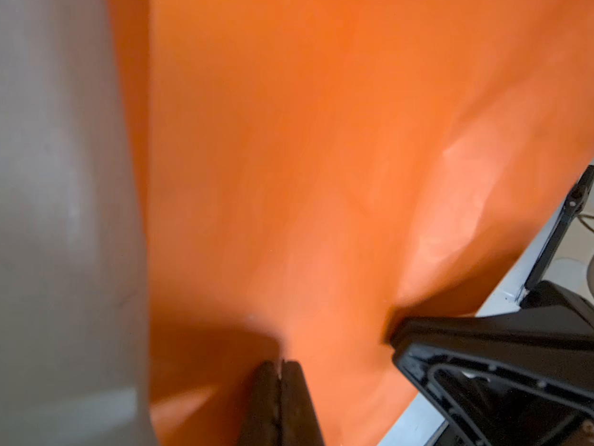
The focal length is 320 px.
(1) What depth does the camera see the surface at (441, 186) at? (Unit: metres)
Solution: 0.106 metres
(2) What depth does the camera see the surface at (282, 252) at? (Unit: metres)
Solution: 0.081 metres
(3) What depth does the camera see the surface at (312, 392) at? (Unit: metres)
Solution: 0.120 metres
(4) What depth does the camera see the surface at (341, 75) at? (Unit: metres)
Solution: 0.060 metres
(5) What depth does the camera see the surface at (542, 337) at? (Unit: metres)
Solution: 0.133 metres
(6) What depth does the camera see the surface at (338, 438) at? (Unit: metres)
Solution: 0.152 metres
